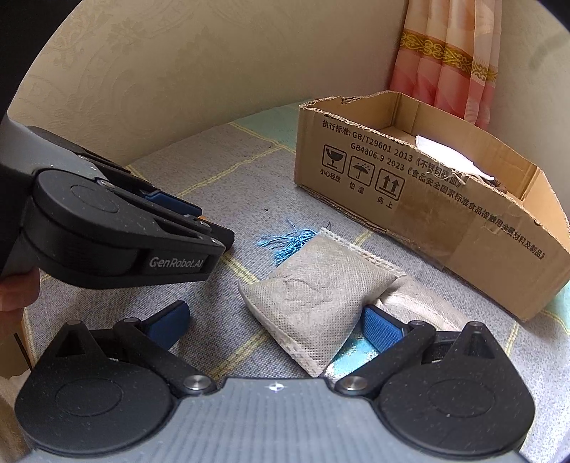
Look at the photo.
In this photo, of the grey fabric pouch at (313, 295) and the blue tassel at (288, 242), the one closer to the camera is the grey fabric pouch.
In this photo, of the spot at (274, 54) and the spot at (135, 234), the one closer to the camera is the spot at (135, 234).
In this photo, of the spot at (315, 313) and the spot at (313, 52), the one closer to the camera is the spot at (315, 313).
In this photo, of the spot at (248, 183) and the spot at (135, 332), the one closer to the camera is the spot at (135, 332).
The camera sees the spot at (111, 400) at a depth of 1.7 in.
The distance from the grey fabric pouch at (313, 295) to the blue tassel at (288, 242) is 2.4 in.
